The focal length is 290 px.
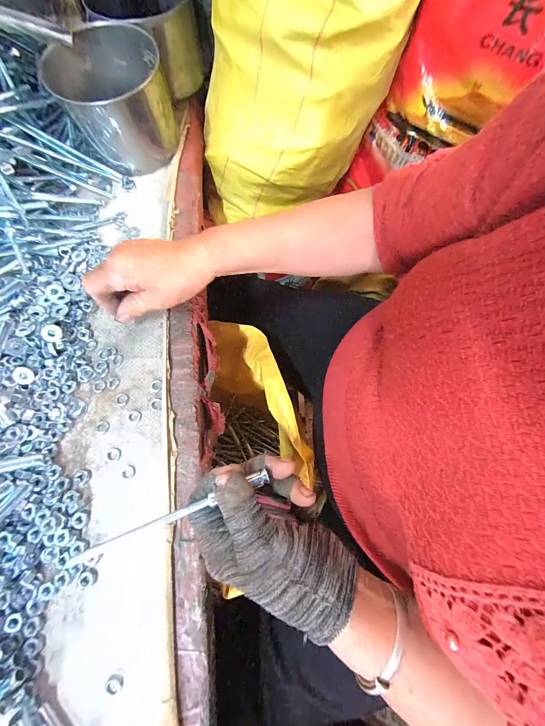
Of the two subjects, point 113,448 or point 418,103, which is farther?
point 418,103

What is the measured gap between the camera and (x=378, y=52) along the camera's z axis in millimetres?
335

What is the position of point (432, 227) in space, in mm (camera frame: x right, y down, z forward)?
(134, -113, 242)

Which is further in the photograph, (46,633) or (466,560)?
(46,633)

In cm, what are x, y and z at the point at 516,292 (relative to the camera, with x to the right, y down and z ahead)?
(13.6, -3.9, 16.1)

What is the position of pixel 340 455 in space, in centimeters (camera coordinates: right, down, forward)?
(6.7, 9.2, 28.6)

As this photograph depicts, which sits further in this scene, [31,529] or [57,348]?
[57,348]

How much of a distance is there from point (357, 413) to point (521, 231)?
0.173 metres

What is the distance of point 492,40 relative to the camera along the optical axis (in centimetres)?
30.9

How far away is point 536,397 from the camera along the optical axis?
0.145 metres

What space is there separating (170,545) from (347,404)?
21.4cm

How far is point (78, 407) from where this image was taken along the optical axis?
0.307m

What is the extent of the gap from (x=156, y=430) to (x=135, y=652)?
0.185 metres

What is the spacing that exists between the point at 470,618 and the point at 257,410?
1.774ft

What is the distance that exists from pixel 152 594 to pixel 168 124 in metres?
0.525

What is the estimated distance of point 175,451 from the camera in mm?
300

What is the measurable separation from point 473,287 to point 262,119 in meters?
0.364

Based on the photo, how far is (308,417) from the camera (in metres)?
0.469

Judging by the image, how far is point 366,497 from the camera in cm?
26.5

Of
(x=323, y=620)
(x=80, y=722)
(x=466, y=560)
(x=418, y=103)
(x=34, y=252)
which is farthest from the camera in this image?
(x=418, y=103)

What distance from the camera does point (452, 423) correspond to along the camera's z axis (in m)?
0.181

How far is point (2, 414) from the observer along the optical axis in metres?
0.281

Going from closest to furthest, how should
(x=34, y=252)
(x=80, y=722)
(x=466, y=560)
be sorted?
(x=466, y=560) → (x=80, y=722) → (x=34, y=252)
